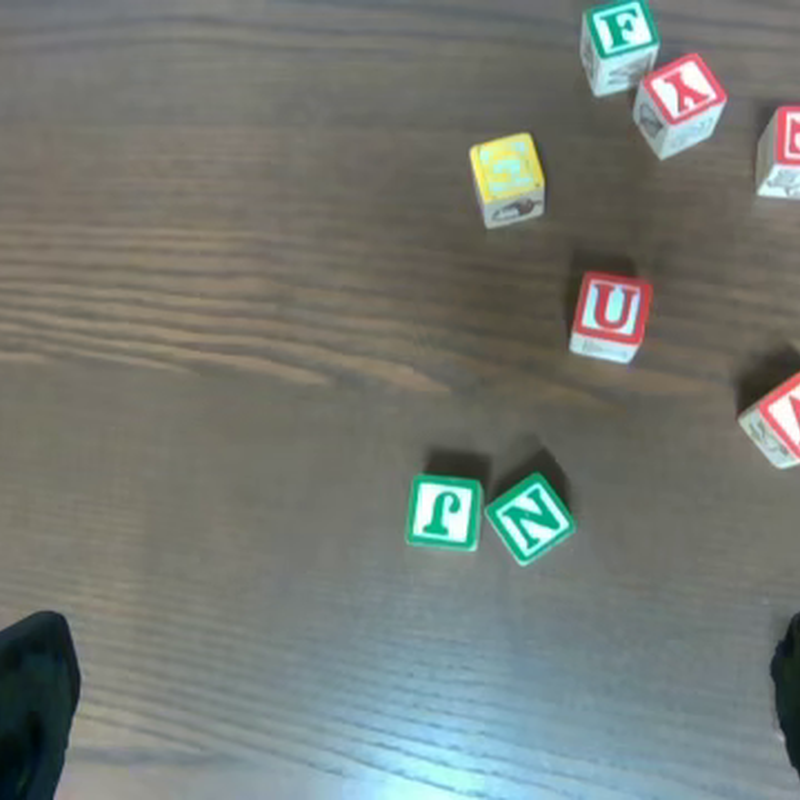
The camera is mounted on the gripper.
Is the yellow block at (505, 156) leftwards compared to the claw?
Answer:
Nope
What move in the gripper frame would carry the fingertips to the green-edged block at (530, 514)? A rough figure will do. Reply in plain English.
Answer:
The gripper should go 0.05 m right, 0.11 m down and 0.19 m forward.
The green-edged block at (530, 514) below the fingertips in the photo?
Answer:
Nope.
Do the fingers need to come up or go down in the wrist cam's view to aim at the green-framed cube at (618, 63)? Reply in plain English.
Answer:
That's a move up.
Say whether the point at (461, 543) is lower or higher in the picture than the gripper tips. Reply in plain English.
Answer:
In the picture, the point at (461, 543) appears higher than the gripper tips.
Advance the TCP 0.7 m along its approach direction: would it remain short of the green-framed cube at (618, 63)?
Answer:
Nope
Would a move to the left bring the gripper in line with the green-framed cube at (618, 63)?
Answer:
Nope
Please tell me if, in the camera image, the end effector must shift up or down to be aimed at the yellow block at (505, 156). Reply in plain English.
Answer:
Up, in the image.
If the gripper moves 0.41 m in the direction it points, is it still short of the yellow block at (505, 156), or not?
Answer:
Nope
